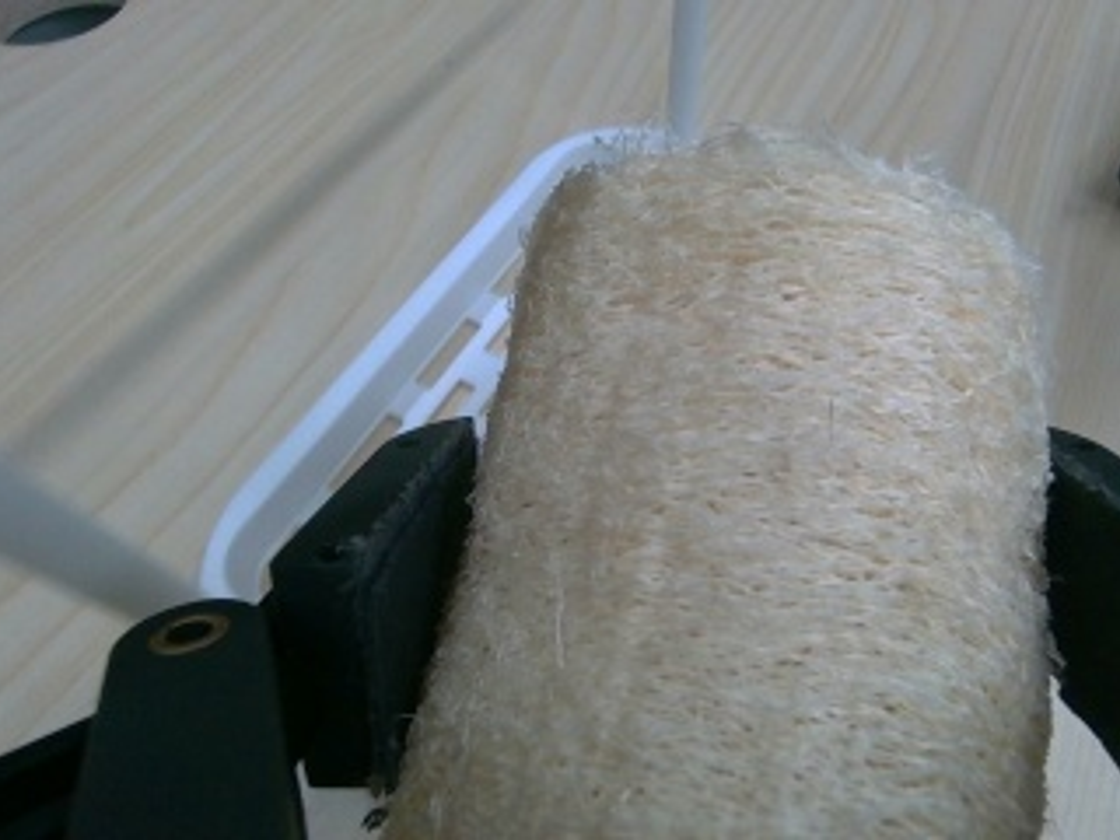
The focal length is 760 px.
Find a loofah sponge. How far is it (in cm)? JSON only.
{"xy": [764, 526], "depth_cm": 6.2}
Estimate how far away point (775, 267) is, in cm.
6.9
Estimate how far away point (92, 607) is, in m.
0.155
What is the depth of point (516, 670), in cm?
6.3
